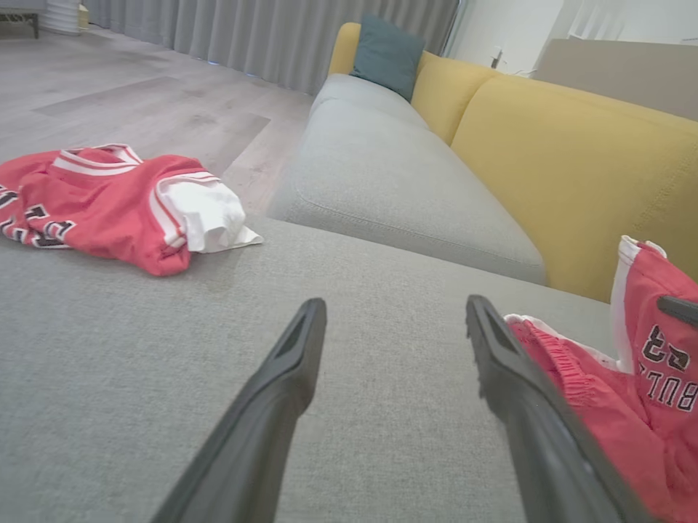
Compared with the point at [659, 304], is the yellow backrest located at [604, 166] closer to the camera? Write 1 for yes and 0 for no.
0

Checking: how far is the wooden floor located at [111, 94] from my camera right now? No need to be exact.
184 centimetres

How far off is the shorts located at [662, 406] from whoever took this picture? No need to be exact.
21 centimetres

How far off is the yellow backrest located at [604, 166] from the wooden floor located at [111, 94]? No need to be exact.
212 centimetres

distance camera the point at [539, 23]
No need to be exact.
169 centimetres

which one closer to camera, the point at [513, 203] or the point at [331, 157]?
the point at [331, 157]

